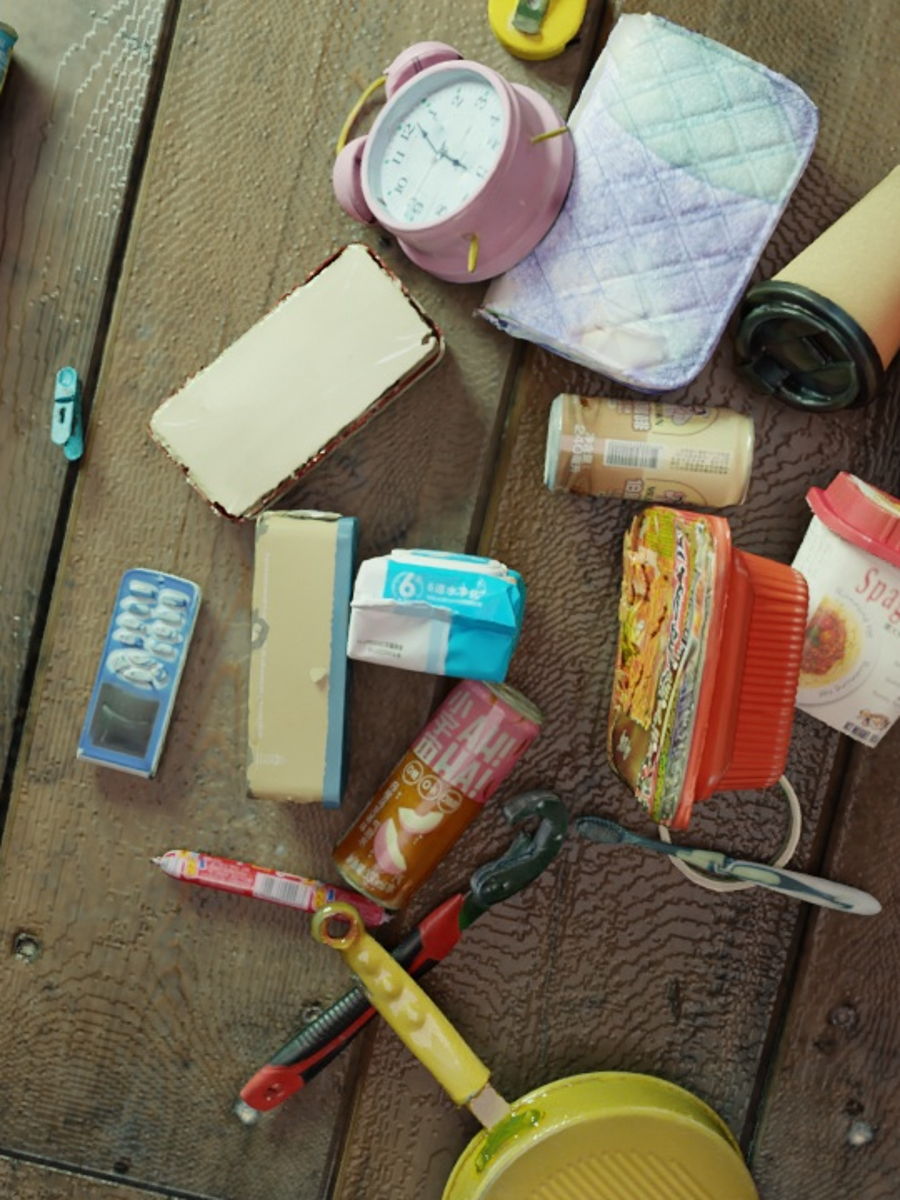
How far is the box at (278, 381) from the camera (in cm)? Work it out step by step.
Edge pixels: (187, 480), (407, 290)
Real span ≈ 17.0 cm
Span in the image = √((407 − 187)² + (480 − 290)²) = 291 px
Focal length ≈ 1530 px
Depth = focal length × real span / span in the image = 1530 × 17.0 / 291 = 89.4 cm
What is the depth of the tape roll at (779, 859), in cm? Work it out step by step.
Edge pixels: (671, 866), (801, 812)
Real span ≈ 8.5 cm
Span in the image = √((801 − 671)² + (866 − 812)²) = 141 px
Depth = focal length × real span / span in the image = 1530 × 8.5 / 141 = 92.2 cm
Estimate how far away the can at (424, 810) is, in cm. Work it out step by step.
Edge pixels: (513, 689), (362, 894)
Real span ≈ 15.3 cm
Span in the image = √((513 − 362)² + (894 − 689)²) = 255 px
Depth = focal length × real span / span in the image = 1530 × 15.3 / 255 = 91.8 cm
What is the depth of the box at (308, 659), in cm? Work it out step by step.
Edge pixels: (307, 511), (292, 802)
Real span ≈ 17.1 cm
Span in the image = √((307 − 292)² + (802 − 511)²) = 291 px
Depth = focal length × real span / span in the image = 1530 × 17.1 / 291 = 89.9 cm
